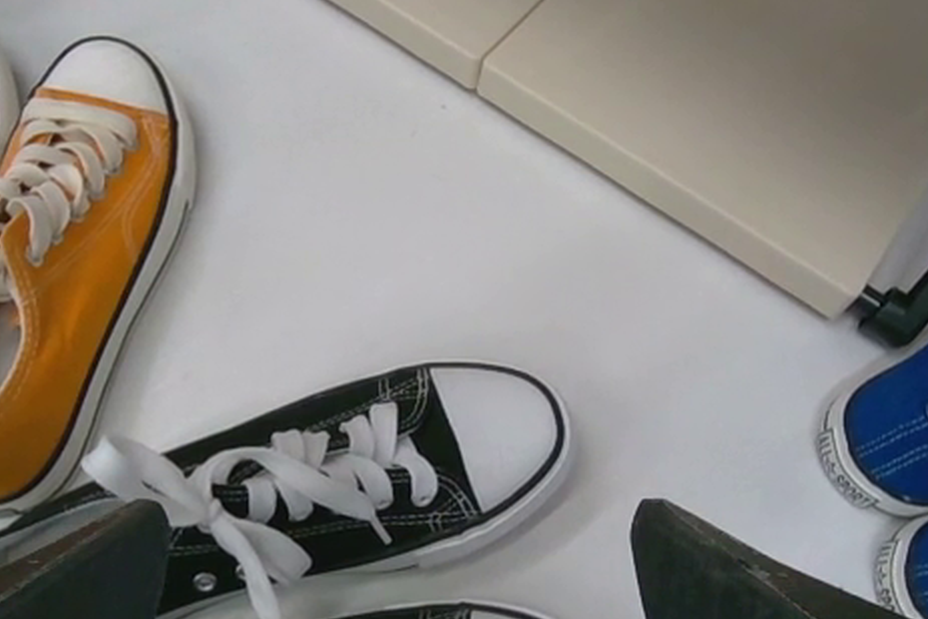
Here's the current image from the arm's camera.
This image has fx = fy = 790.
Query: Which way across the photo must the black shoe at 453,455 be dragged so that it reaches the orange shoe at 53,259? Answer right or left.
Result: left
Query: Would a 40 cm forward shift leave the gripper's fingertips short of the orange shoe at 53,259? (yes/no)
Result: No
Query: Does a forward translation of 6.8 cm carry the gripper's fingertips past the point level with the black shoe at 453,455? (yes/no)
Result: No
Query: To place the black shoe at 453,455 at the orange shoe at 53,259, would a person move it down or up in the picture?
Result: up
